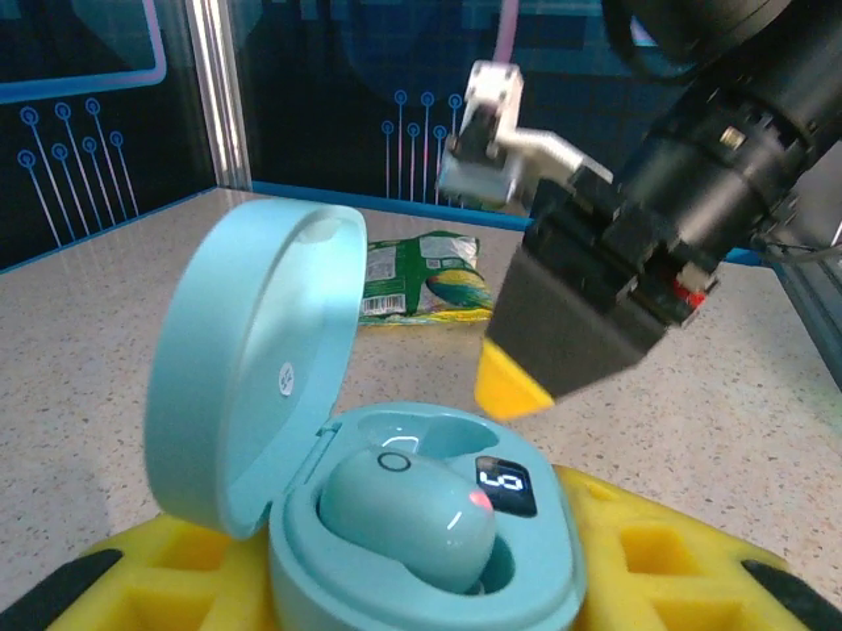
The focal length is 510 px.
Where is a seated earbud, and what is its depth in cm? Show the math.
Location: (392, 502)
Endpoints: (333, 470), (489, 551)
Apparent span = √((489 − 333)² + (551 − 470)²) = 176 px
True span ≈ 2.0 cm
Distance from the camera = focal length × true span / apparent span = 510 × 2.0 / 176 = 5.8 cm
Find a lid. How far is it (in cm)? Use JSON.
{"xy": [261, 275], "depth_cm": 4.8}
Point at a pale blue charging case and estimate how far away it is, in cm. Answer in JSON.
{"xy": [244, 439], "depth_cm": 6.4}
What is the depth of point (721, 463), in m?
0.290
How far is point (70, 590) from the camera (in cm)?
5.4
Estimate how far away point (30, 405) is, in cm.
32.2
